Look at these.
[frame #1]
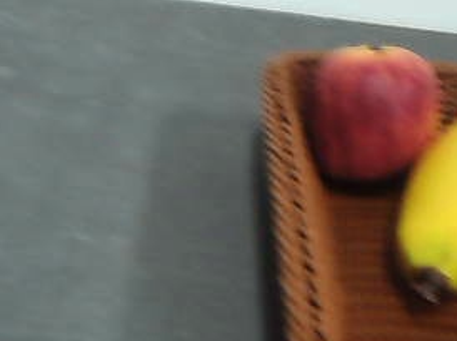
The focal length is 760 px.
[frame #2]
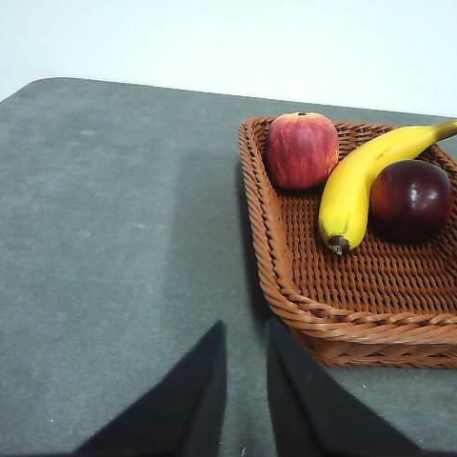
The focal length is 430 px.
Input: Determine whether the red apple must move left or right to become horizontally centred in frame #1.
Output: left
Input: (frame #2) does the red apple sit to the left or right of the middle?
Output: right
